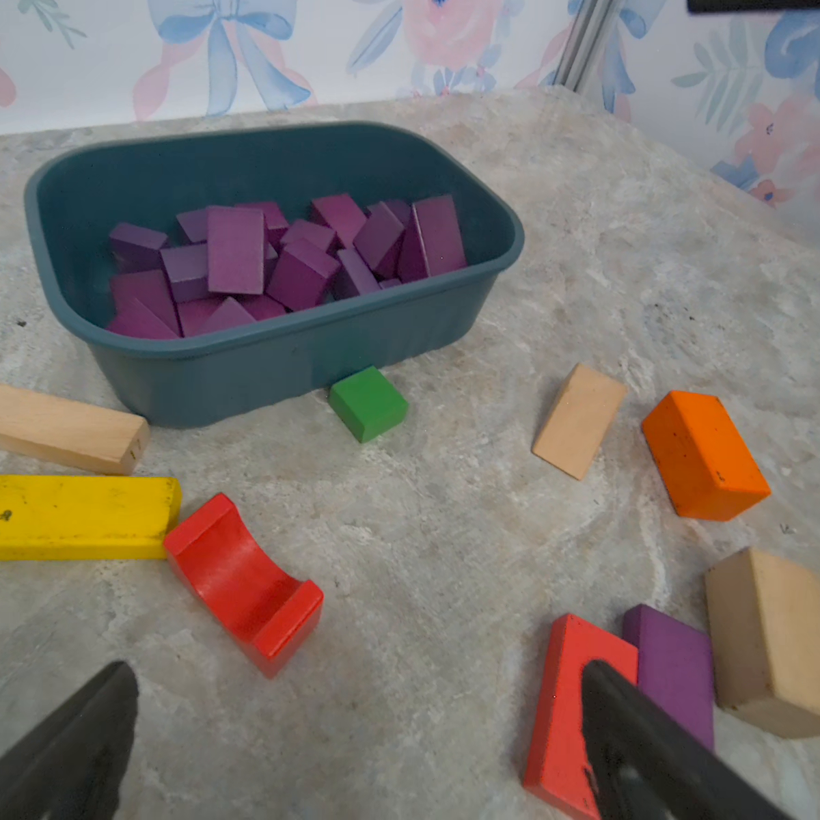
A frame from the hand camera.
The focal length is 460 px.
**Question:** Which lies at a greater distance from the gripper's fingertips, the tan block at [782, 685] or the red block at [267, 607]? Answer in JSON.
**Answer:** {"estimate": "tan block"}

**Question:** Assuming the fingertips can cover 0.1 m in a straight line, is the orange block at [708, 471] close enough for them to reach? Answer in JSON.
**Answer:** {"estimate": false}

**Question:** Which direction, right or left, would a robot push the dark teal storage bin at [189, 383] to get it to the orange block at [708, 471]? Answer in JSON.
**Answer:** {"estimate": "right"}

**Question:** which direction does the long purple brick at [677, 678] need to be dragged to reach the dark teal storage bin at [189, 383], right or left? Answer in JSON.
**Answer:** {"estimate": "left"}

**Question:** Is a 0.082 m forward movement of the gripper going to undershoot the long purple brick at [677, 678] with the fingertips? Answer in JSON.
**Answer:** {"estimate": false}

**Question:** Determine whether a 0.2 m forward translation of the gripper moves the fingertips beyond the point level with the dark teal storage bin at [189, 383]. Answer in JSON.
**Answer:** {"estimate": true}

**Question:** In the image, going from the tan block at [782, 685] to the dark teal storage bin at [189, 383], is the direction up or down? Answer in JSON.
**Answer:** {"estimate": "up"}

